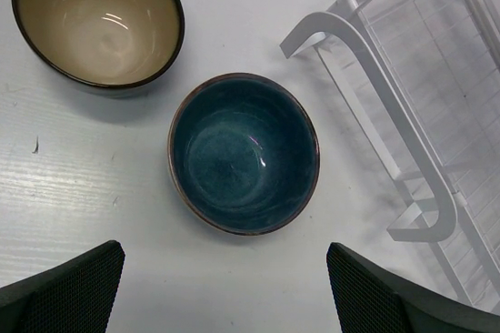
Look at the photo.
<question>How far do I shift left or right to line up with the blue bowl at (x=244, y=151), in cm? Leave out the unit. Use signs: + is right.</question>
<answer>1</answer>
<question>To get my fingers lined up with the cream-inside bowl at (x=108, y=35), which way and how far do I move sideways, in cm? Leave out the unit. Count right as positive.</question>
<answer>-12</answer>
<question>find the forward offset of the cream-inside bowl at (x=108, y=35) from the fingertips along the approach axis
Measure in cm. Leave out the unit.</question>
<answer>24</answer>
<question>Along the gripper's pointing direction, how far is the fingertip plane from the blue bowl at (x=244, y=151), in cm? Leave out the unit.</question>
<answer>19</answer>
